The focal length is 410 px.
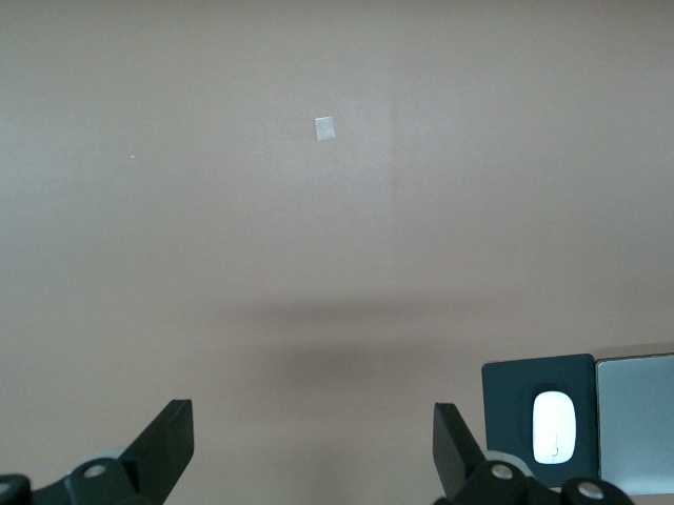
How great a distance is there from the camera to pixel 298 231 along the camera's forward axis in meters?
0.583

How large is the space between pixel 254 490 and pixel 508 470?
0.645 metres

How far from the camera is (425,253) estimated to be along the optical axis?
57.8 centimetres

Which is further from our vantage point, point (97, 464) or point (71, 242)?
point (71, 242)

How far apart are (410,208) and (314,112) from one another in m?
0.188

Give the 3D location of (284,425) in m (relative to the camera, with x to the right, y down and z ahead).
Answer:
(-0.085, 0.257, 0.621)

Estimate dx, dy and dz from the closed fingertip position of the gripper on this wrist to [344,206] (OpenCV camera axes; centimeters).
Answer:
(1.7, -13.3, 41.1)

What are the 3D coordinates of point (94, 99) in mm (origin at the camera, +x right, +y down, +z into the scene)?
(-348, -223, 572)

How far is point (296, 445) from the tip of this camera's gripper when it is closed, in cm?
51.6

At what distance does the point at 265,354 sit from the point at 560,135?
517 mm

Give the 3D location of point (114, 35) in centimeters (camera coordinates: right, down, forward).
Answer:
(-31.2, -30.7, 55.8)

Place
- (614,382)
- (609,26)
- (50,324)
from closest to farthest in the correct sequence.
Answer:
1. (609,26)
2. (614,382)
3. (50,324)

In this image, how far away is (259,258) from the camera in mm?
590

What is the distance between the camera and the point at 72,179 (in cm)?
58.9

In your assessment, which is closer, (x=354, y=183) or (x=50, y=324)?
(x=354, y=183)

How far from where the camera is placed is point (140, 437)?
0.400 feet

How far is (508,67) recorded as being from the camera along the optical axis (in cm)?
54.0

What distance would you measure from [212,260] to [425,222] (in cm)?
31.2

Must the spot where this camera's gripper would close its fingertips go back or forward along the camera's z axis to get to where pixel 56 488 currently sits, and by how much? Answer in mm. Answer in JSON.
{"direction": "back", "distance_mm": 58}

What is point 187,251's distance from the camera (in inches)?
23.38

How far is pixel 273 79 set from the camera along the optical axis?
556mm

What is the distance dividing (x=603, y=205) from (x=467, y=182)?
191 mm

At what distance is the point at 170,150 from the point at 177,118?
0.047m

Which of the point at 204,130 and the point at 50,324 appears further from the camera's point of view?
the point at 50,324

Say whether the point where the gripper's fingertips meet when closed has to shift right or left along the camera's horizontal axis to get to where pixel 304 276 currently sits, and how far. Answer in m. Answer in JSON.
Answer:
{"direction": "left", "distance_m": 0.041}

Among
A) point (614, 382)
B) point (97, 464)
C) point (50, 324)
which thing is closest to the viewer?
point (97, 464)

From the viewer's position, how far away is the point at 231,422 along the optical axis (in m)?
0.624
